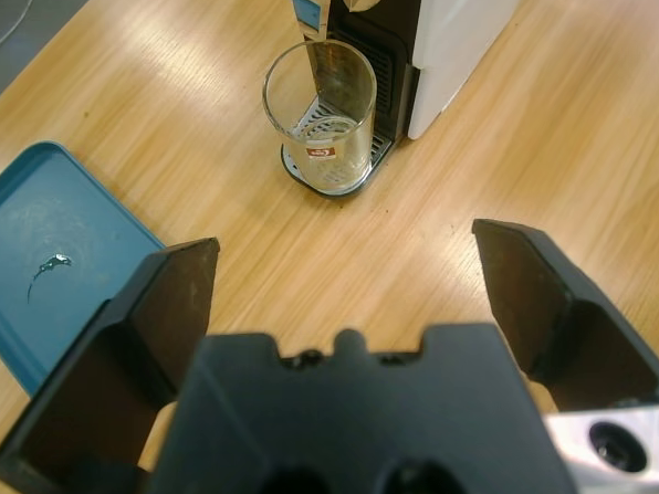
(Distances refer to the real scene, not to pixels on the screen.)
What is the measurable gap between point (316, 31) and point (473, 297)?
22.5cm

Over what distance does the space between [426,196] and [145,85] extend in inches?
12.32

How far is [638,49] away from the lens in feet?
1.034

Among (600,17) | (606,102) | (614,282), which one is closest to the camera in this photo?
(614,282)

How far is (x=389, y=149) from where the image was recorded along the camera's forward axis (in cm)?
28.9

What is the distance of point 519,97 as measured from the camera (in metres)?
0.315

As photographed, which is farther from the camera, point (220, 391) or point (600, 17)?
point (600, 17)

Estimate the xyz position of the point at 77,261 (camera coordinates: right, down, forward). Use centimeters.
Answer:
(-23.7, 1.4, 31.7)

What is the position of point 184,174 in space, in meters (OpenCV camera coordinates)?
(-0.142, -0.071, 0.330)

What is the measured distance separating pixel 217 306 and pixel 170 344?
218 millimetres

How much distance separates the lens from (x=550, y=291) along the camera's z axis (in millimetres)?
76

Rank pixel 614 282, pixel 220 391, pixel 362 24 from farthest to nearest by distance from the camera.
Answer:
pixel 614 282
pixel 362 24
pixel 220 391

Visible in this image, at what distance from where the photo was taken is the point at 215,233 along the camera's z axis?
312 mm

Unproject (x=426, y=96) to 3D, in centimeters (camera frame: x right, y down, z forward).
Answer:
(7.3, -11.3, 24.9)

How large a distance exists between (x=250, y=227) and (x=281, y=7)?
0.247 meters

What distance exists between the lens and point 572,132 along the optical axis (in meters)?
0.301

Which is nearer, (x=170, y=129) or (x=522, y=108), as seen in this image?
(x=522, y=108)

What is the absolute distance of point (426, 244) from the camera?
0.290m

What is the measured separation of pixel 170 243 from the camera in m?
0.314

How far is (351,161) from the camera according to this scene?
0.802ft

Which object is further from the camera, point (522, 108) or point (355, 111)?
point (522, 108)

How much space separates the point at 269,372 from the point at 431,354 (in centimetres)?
2.6

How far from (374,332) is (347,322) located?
0.024 metres
